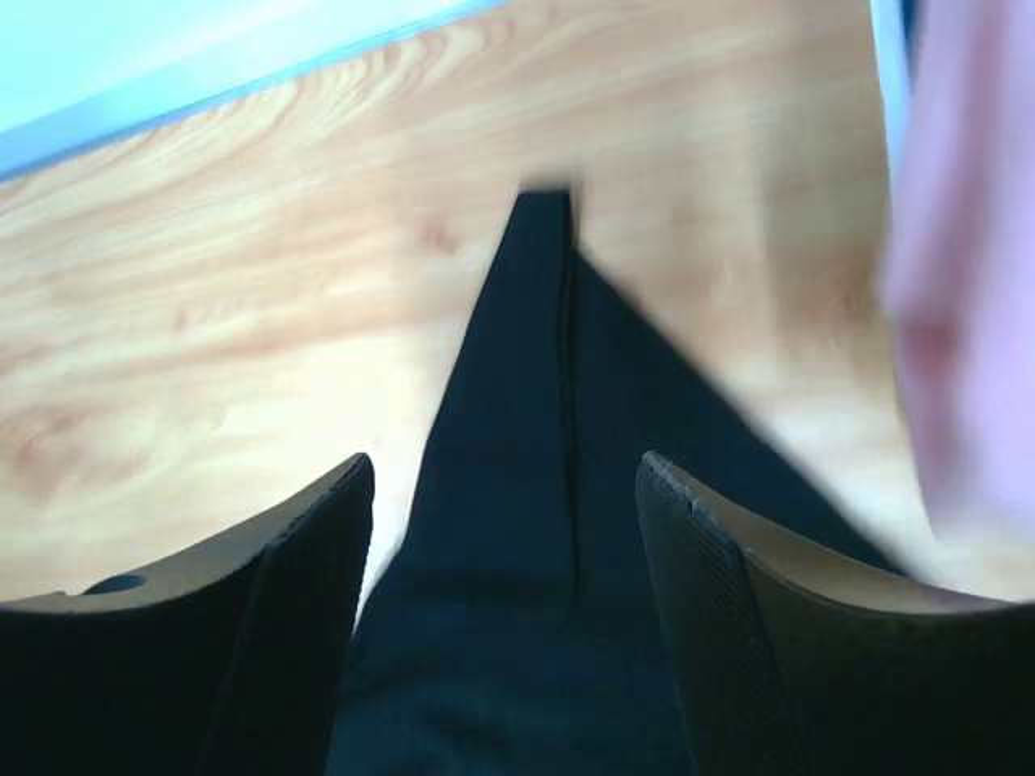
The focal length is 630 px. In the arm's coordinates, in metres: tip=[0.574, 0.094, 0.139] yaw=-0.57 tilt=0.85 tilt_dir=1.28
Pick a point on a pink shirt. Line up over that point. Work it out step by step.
Pink shirt: pixel (971, 291)
Spot straight below the gripper: (592, 420)
Gap right in the image ≈ 0.090 m
Gap up in the image ≈ 0.039 m
Image right, in the arm's axes = (cos(yaw), sin(yaw)) = (cos(-0.57), sin(-0.57)) = (0.842, -0.540)
Image up, in the arm's axes = (-sin(yaw), cos(yaw)) = (0.540, 0.842)
Move = gap right · image right + gap up · image up = 0.090 · (0.842, -0.540) + 0.039 · (0.540, 0.842) = (0.097, -0.016) m
New position = tip + move = (0.574, 0.094) + (0.097, -0.016) = (0.671, 0.078) m
Distance to move = √(0.097² + (-0.016)²) = 0.098 m
Lined up before moving (within 0.02 m)? 0.098 ≥ 0.02, so no
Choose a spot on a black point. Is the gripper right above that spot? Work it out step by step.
Black point: pixel (542, 324)
Spot straight below the gripper: (592, 420)
Gap right in the image ≈ -0.020 m
Gap up in the image ≈ 0.039 m
Image right, in the arm's axes = (cos(yaw), sin(yaw)) = (cos(-0.57), sin(-0.57)) = (0.842, -0.540)
Image up, in the arm's axes = (-sin(yaw), cos(yaw)) = (0.540, 0.842)
Move = gap right · image right + gap up · image up = -0.020 · (0.842, -0.540) + 0.039 · (0.540, 0.842) = (0.004, 0.044) m
New position = tip + move = (0.574, 0.094) + (0.004, 0.044) = (0.578, 0.138) m
Distance to move = √(0.004² + 0.044²) = 0.044 m
Lined up (within 0.02 m)? 0.044 ≥ 0.02, so no
